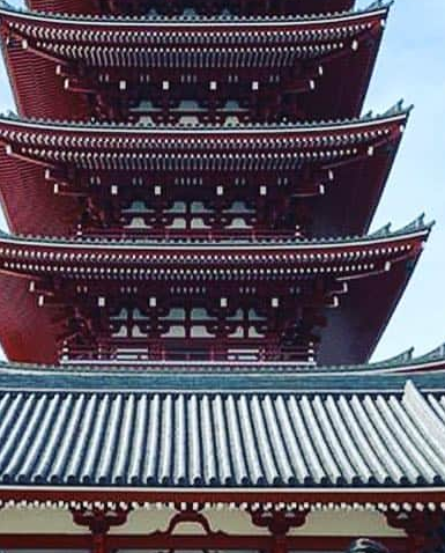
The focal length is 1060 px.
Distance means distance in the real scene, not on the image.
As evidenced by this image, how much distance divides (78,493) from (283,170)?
985cm

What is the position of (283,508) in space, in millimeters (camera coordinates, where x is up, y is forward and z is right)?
(-3520, 15932, 935)

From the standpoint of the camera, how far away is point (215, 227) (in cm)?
2291

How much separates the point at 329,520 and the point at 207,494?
2.49 meters

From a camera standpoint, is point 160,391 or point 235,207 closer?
point 160,391

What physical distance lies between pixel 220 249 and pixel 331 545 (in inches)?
257

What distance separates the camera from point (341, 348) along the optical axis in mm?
25269

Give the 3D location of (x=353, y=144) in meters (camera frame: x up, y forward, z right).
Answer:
(2.69, 22.27, 2.66)

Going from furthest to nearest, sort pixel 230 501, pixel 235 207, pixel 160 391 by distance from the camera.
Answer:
pixel 235 207 → pixel 160 391 → pixel 230 501

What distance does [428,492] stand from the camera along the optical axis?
15.3 m

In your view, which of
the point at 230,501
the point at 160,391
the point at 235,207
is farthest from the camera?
the point at 235,207

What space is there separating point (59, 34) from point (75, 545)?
467 inches

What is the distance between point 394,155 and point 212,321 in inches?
219

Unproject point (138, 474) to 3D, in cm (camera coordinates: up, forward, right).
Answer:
(-298, 1571, -127)

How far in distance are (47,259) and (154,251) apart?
2.14 m

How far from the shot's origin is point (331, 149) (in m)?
22.3

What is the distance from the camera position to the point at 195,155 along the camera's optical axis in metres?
22.3

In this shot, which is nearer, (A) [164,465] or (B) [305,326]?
(A) [164,465]

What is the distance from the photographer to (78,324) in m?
22.2

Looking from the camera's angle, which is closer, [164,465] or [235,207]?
[164,465]

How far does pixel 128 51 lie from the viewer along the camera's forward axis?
2365cm

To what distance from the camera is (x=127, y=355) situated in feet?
70.5

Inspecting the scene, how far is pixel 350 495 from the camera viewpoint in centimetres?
1531
